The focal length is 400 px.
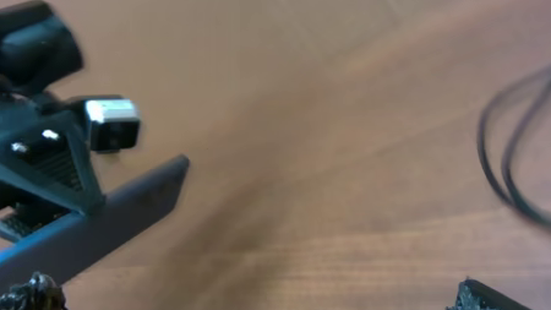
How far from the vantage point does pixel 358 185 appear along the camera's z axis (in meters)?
0.385

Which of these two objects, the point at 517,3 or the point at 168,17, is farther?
the point at 168,17

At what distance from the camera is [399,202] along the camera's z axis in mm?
337

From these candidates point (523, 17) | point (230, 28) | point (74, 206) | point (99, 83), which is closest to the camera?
point (74, 206)

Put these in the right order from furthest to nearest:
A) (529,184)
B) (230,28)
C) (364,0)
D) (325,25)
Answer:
1. (230,28)
2. (325,25)
3. (364,0)
4. (529,184)

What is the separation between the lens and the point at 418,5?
0.565m

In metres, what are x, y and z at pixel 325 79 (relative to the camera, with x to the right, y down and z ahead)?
(0.076, -0.117, 0.613)

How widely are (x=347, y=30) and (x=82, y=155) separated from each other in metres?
0.476

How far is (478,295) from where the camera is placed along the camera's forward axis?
8.7 cm

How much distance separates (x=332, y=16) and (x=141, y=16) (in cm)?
36.4

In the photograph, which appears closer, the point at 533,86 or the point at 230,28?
the point at 533,86

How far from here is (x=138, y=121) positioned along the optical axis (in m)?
0.344

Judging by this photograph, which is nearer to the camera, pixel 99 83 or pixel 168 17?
pixel 168 17

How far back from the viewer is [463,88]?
0.390 metres

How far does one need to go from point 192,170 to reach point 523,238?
20.72 inches

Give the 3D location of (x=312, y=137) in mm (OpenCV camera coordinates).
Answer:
(47, -22, 507)

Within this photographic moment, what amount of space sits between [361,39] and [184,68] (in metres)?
0.357

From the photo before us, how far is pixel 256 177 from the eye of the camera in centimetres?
52.3

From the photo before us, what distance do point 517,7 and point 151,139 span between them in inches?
31.67

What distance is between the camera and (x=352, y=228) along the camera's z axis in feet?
1.146

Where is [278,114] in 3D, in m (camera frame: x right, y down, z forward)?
(0.004, -0.064, 0.626)

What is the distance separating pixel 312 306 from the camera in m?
0.315

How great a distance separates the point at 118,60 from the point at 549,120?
78.2 centimetres
